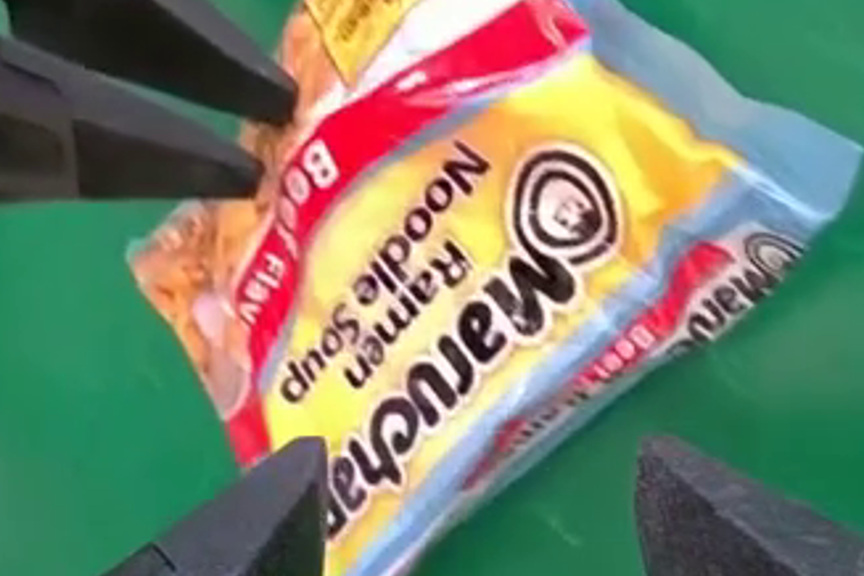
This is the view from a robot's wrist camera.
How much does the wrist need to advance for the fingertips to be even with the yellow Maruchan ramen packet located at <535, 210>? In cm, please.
Around 6.1 centimeters
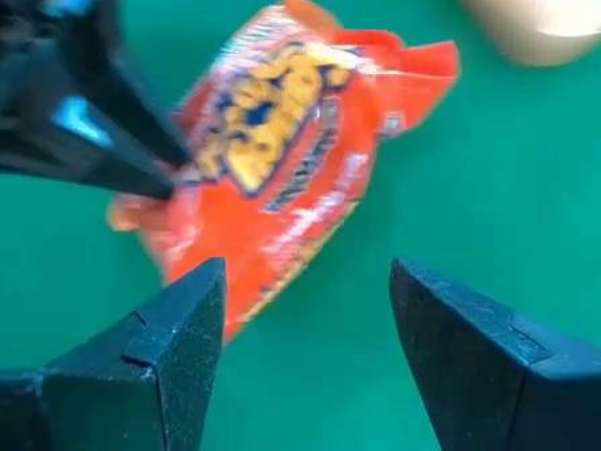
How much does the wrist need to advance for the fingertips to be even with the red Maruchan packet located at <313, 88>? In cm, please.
Around 7.5 centimeters
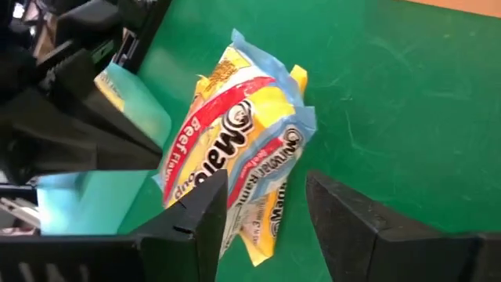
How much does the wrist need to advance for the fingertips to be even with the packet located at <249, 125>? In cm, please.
Around 4.7 centimeters
